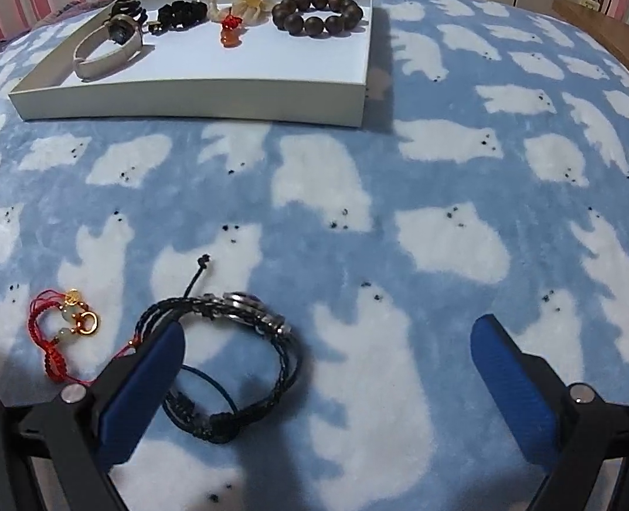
nearer to lens (the white tray at pixel (184,101) / the spot at pixel (71,309)): the spot at pixel (71,309)
nearer to lens (the spot at pixel (278,204) / the spot at pixel (299,496)): the spot at pixel (299,496)
nearer to lens (the spot at pixel (183,461) / the spot at pixel (139,241)): the spot at pixel (183,461)
distance between the spot at pixel (139,241) and the white tray at pixel (184,101): 0.105 meters
distance the spot at pixel (101,246) to the spot at pixel (183,461): 0.123 meters
